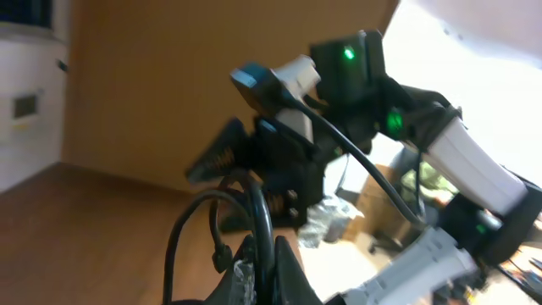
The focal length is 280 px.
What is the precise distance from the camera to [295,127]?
0.777 feet

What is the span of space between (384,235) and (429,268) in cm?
278.4

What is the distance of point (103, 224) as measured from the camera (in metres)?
0.688

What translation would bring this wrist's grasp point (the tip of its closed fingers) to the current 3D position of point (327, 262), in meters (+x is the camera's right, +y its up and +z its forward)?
(0.461, -0.868, 2.172)

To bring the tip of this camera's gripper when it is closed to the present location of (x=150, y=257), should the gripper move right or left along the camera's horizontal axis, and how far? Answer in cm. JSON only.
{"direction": "left", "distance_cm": 28.1}

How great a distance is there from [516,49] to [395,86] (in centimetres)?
313.9

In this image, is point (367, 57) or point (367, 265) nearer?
point (367, 57)

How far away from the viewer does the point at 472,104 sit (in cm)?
262.9

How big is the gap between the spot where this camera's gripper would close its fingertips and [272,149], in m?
0.159

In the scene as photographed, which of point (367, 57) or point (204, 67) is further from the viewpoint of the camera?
point (204, 67)

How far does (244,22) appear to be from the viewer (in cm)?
78.7

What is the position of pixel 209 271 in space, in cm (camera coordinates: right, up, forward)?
(-14.8, -28.2, 65.2)

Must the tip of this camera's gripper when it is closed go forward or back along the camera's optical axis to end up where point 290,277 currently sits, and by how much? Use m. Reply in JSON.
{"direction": "back", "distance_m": 0.030}

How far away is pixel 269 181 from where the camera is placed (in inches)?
8.82

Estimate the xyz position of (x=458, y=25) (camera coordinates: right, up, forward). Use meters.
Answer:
(1.638, 1.114, 2.383)

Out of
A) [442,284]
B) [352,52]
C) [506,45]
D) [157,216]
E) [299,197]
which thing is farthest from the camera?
[506,45]

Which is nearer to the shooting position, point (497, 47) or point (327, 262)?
point (327, 262)

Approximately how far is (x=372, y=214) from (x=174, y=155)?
2.436m

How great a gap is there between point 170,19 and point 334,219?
2.110 meters

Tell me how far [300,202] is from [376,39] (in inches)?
7.07

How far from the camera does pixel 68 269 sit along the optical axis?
1.775 ft

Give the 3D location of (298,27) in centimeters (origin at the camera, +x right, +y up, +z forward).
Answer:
(7.8, 36.5, 79.7)

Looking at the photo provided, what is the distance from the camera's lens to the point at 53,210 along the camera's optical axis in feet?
2.213

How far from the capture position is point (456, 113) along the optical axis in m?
0.304

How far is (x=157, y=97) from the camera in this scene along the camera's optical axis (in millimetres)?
848

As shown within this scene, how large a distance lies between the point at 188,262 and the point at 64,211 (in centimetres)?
34.1

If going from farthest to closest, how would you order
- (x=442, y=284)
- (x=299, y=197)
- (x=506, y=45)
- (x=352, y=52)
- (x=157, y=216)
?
(x=506, y=45) > (x=157, y=216) > (x=442, y=284) > (x=352, y=52) > (x=299, y=197)
